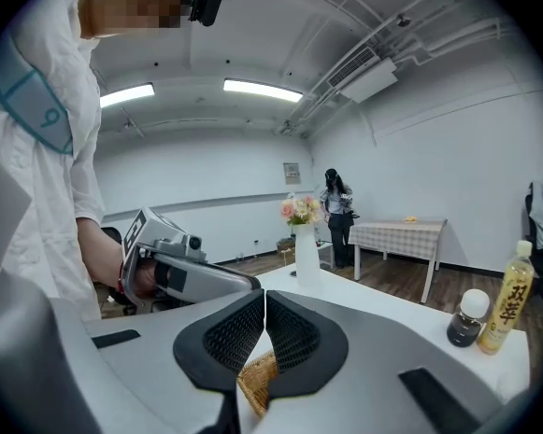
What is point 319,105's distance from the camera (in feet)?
7.367

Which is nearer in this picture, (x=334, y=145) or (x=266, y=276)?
(x=266, y=276)

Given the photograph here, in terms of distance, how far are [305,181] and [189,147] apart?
2.626 meters

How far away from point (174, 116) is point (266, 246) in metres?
3.146

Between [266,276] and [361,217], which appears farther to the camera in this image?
[361,217]

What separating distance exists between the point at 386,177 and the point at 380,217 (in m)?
0.652

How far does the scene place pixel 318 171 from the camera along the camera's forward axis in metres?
3.268

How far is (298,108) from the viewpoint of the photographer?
2.444 meters

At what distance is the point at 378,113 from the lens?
174.9 cm

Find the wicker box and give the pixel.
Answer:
(257, 381)

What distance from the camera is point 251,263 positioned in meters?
2.641

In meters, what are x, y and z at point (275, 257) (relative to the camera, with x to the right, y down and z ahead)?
(0.081, 0.838, 2.882)

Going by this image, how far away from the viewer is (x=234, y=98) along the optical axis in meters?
2.051

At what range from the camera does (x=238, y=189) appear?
2.711 m

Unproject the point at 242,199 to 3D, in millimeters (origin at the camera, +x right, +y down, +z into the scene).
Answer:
(-573, -354, 2758)

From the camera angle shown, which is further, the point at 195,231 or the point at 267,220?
the point at 267,220

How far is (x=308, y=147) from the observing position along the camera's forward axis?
3.395m

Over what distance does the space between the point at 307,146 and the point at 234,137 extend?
6.097 feet
